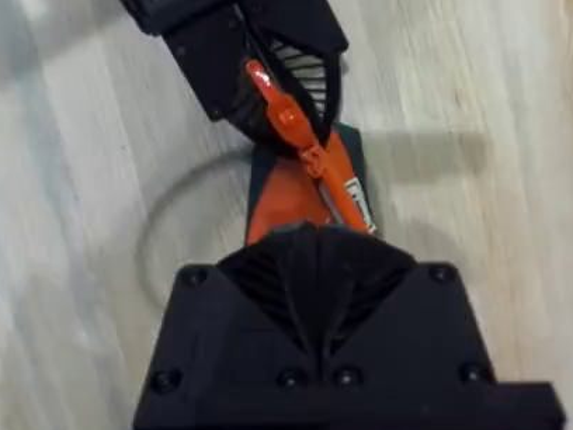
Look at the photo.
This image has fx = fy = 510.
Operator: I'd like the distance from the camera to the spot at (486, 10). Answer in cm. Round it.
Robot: About 35 centimeters.
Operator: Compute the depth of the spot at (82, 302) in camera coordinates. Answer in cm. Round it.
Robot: Roughly 39 centimeters.
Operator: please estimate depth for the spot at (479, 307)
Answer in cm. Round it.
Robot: Somewhere near 38 centimeters.
